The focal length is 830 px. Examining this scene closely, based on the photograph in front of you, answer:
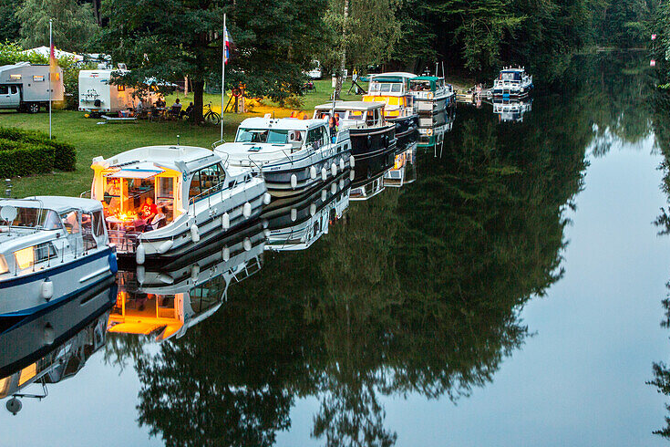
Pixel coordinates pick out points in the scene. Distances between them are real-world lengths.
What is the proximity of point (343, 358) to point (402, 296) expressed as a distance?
407 cm

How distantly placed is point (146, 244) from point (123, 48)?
20.5m

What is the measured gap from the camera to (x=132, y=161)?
21.5 metres

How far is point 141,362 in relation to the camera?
14.7 m

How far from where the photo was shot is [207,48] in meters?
38.5

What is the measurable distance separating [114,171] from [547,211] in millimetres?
15332

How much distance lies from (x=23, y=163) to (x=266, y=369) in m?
14.6

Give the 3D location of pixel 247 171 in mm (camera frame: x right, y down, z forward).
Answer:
(-2701, -1617, 25492)

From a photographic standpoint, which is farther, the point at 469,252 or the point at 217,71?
the point at 217,71

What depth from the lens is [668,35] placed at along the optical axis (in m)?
64.2

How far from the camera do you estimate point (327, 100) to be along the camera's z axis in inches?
2121

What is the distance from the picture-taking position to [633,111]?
60978 mm

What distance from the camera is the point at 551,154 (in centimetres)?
4144

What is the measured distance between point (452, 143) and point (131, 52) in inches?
698

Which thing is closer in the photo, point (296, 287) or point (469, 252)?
point (296, 287)

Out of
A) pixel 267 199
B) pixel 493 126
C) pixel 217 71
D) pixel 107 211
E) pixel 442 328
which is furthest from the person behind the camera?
pixel 493 126

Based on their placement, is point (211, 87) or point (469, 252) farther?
point (211, 87)

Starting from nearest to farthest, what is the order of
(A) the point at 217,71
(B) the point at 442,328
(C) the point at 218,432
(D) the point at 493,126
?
(C) the point at 218,432 → (B) the point at 442,328 → (A) the point at 217,71 → (D) the point at 493,126

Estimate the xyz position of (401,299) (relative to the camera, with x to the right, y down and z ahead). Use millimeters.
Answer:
(1505, 1722, 18908)

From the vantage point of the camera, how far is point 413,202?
29531 millimetres

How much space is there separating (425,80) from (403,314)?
39.5 metres

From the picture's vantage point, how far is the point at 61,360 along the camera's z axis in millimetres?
14420

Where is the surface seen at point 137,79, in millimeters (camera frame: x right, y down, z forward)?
(-8940, -6486, 37087)
